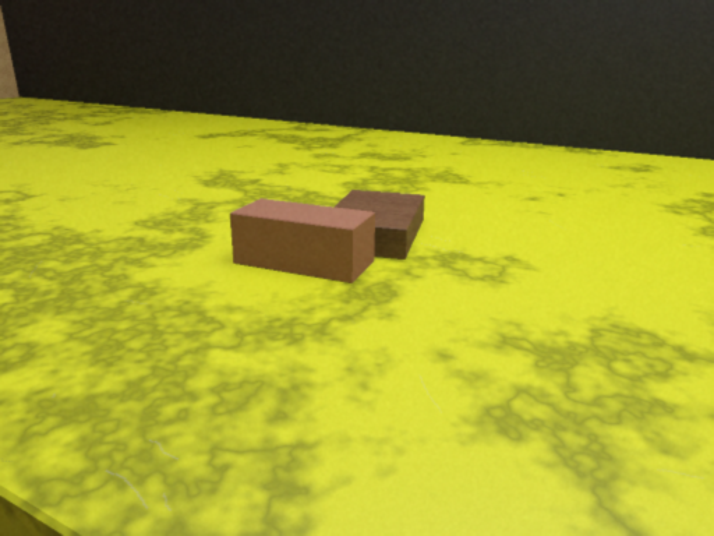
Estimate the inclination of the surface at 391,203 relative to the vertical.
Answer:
90°.
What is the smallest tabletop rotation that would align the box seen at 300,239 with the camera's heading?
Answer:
69°.
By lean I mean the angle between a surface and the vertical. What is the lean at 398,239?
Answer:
1°.
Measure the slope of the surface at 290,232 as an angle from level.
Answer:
90°.
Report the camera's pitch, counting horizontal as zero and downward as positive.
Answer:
22°.
